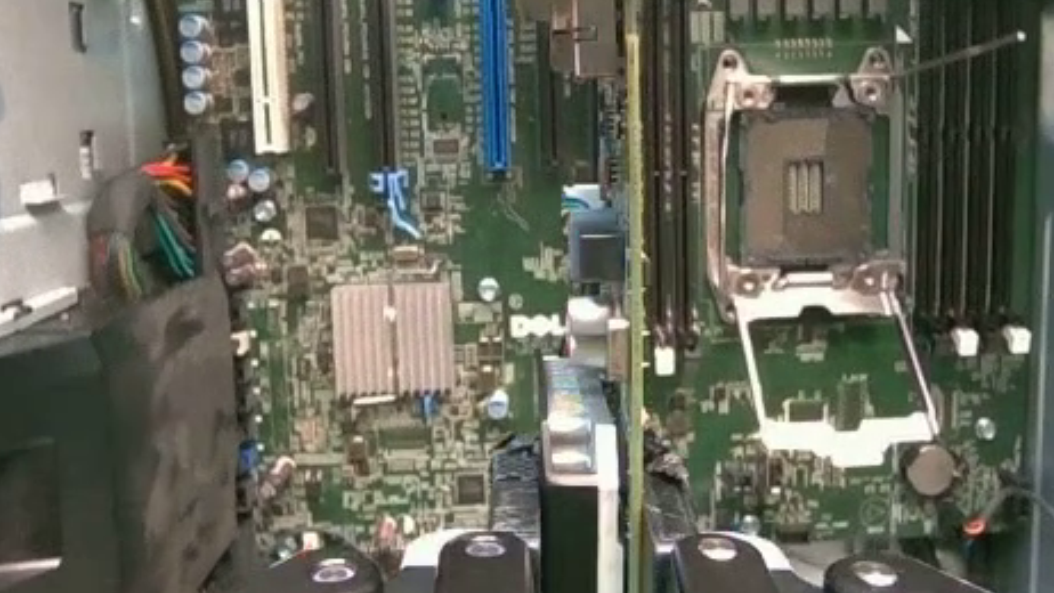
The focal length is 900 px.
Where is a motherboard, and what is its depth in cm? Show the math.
Location: (423, 245)
Endpoints: (228, 205), (1032, 123)
Size in pixels = sqrt((1032 - 228)^2 + (205 - 123)^2) = 808 px
Physical size: about 30.3 cm
Depth = focal length * physical size / size in pixels = 900 * 30.3 / 808 = 33.8 cm
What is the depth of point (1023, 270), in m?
0.346
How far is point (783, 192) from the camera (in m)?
0.338
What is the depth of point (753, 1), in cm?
33.0
